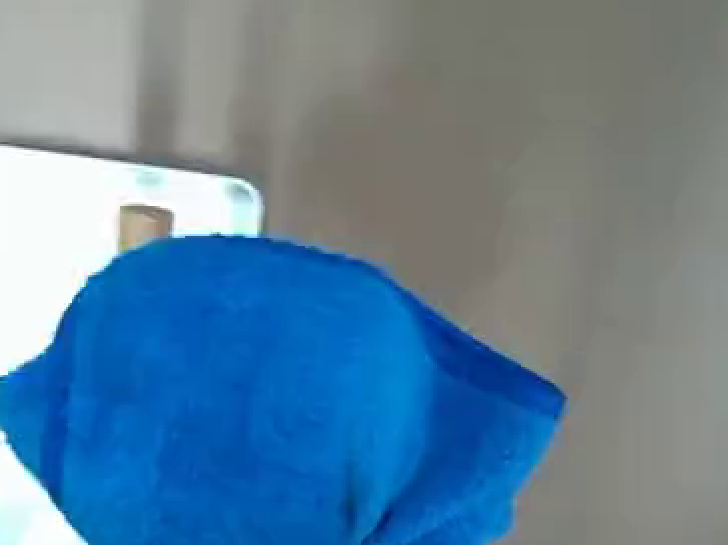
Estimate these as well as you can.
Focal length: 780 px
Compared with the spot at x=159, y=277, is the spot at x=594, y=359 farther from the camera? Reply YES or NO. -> YES.
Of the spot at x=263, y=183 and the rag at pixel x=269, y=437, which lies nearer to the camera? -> The rag at pixel x=269, y=437.
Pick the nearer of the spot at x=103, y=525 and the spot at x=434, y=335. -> The spot at x=103, y=525.
